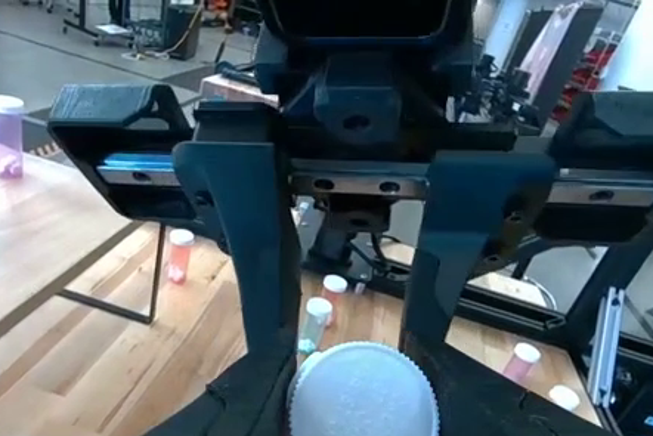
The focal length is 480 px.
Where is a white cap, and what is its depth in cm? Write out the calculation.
Location: (362, 401)
Edges: (290, 420), (438, 420)
Size in pixels = 438 − 290 = 148 px
Real size ≈ 2.6 cm
Depth = focal length × real size / size in pixels = 480 × 2.6 / 148 = 8.4 cm
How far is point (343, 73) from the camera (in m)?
0.134
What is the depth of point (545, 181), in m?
0.136
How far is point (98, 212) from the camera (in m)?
0.388
